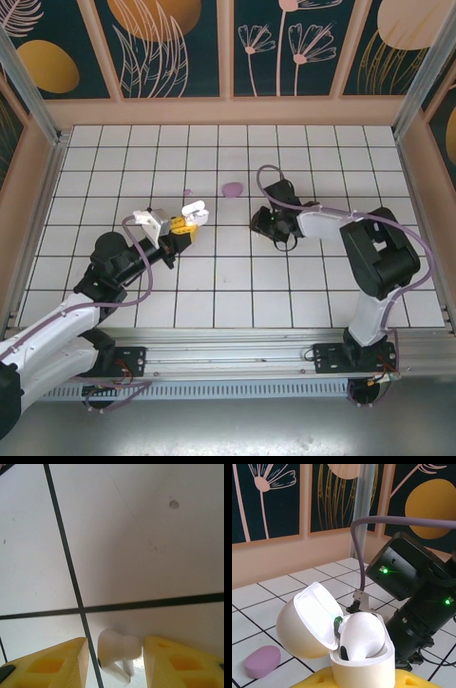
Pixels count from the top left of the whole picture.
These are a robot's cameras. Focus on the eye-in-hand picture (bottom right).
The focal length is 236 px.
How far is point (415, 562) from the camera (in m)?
0.273
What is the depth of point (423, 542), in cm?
78.6
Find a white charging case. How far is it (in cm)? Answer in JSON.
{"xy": [362, 678], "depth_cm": 7.0}
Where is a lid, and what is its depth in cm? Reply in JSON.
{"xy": [307, 621], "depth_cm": 7.1}
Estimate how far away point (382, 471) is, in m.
0.794
